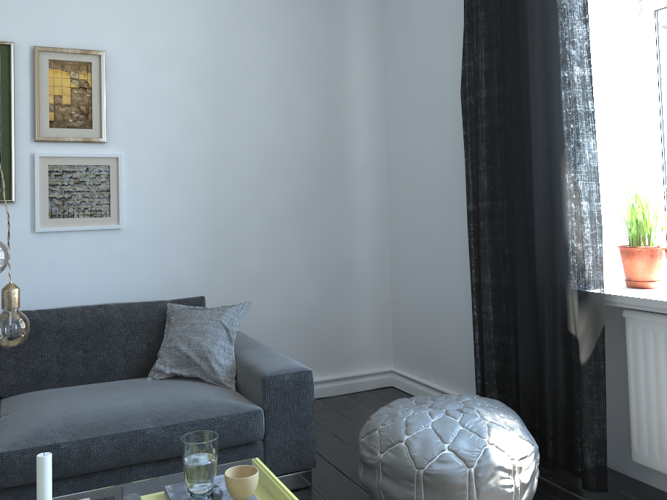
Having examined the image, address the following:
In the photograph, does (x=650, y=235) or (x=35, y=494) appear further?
(x=650, y=235)

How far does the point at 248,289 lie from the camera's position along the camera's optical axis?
3.77m

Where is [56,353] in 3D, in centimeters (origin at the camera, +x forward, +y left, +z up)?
(293, 126, -47)

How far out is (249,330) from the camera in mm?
3784

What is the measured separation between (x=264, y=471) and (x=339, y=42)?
9255mm

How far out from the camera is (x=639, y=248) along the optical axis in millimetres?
2679

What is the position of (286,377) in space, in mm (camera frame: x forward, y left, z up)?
(2647, 190, -514)

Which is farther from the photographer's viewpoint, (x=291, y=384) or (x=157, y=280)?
(x=157, y=280)

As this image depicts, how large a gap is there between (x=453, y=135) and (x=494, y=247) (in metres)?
0.78

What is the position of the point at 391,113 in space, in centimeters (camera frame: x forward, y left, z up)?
(404, -38, 88)

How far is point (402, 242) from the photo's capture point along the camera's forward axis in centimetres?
402

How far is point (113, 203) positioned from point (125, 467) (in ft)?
4.95

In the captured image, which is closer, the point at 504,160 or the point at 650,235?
the point at 650,235

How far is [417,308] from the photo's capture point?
3.91m

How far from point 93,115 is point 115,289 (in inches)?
37.0

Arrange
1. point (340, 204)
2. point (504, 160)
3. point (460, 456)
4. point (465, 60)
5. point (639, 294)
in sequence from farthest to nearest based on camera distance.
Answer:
point (340, 204) → point (465, 60) → point (504, 160) → point (639, 294) → point (460, 456)

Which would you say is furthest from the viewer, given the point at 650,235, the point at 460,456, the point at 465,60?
the point at 465,60

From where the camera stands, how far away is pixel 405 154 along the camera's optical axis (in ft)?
12.9

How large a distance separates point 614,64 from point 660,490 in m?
1.79

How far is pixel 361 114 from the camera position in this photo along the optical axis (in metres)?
4.05

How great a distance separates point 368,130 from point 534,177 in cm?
155

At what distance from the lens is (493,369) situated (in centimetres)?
307

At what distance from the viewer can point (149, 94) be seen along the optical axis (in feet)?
11.4
